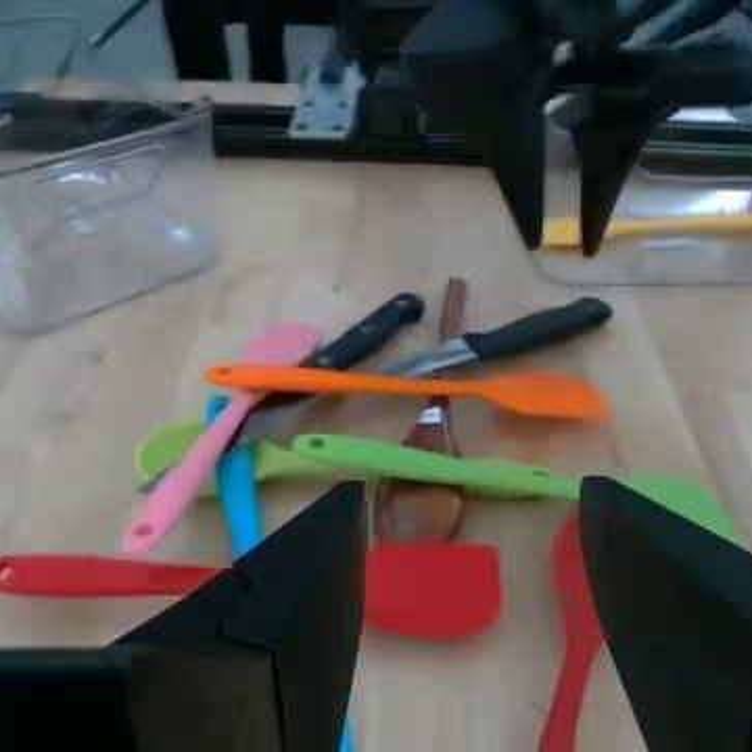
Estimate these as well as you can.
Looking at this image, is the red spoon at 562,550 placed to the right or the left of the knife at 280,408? Right
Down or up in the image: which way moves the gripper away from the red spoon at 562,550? Up
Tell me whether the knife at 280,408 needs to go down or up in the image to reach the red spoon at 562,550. Down
